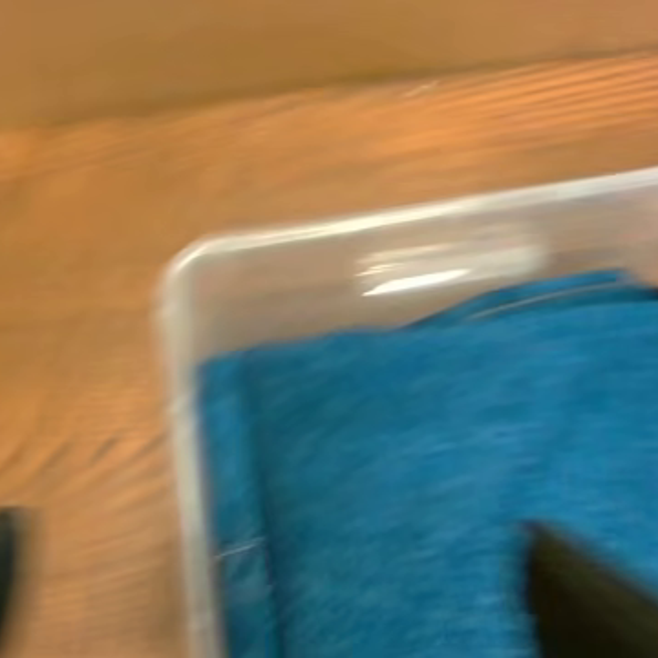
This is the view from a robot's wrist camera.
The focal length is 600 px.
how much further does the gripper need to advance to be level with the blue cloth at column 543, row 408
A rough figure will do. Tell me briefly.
Something like 17 cm.
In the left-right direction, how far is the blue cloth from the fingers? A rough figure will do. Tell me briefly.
13 cm to the right, roughly.
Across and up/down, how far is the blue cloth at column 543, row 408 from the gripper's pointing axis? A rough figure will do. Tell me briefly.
Go 13 cm to the right and 9 cm down.
